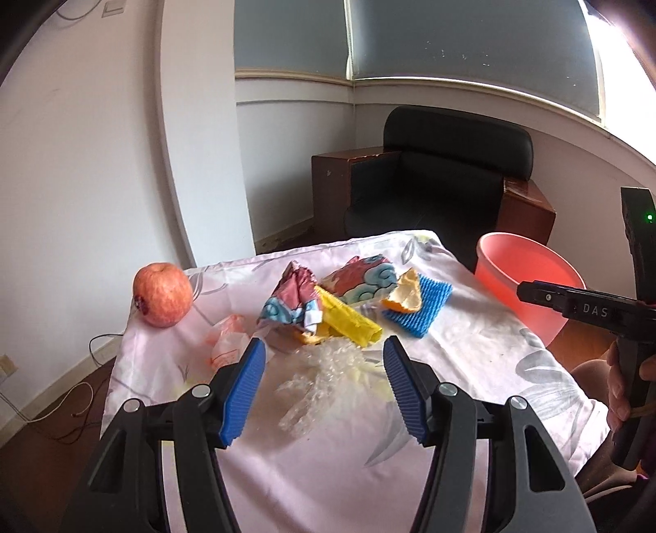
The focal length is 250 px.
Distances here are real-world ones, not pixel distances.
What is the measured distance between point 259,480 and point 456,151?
1359mm

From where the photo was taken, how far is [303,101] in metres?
1.166

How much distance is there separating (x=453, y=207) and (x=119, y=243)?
4.536 ft

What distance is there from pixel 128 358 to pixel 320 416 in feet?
0.776

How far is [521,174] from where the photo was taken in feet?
2.767

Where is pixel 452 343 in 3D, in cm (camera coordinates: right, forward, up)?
(14.4, 25.5, -7.5)

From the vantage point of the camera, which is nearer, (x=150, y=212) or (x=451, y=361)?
(x=451, y=361)

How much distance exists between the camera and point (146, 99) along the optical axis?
1.754ft

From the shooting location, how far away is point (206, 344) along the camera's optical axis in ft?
0.853

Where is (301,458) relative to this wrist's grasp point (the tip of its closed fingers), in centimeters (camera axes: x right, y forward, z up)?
(-1.9, 3.2, -10.8)

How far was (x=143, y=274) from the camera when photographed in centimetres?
24.9

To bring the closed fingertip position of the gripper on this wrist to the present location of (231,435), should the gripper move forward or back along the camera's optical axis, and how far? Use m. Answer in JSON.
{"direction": "back", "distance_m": 0.066}

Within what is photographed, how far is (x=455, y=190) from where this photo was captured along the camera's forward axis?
40.57 inches

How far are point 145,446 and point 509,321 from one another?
0.359m

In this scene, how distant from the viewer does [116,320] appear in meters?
0.762

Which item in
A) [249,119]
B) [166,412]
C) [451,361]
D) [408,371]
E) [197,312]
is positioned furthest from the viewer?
[249,119]

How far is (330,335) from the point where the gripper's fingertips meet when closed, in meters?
0.138

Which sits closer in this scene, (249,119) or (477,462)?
(477,462)

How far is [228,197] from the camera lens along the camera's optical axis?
877mm

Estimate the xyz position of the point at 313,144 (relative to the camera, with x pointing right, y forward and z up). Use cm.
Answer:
(-7.9, 137.4, 80.6)

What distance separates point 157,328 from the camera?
0.274 metres

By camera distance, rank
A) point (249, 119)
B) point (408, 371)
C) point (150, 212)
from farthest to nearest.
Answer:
point (249, 119)
point (150, 212)
point (408, 371)

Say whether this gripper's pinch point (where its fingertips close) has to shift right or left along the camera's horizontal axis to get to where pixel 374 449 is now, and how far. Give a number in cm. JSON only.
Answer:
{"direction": "right", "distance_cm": 3.9}

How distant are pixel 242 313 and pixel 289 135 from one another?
1.240m

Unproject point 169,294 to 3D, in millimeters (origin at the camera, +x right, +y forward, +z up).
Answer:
(-186, 258, -20)

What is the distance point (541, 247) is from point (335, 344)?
46.8 centimetres

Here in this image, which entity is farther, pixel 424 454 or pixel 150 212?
pixel 150 212
